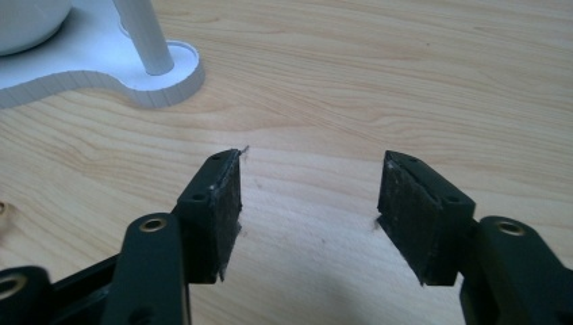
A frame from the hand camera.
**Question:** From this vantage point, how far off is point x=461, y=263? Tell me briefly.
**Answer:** It's about 7.5 cm away.

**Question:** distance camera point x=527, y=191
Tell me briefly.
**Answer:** Looks like 15.9 cm.

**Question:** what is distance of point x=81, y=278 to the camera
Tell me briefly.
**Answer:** The depth is 6.5 cm.

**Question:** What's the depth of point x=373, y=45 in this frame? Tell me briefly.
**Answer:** The depth is 23.9 cm.

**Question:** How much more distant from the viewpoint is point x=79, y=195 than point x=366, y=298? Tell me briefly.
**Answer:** 3.5 cm.

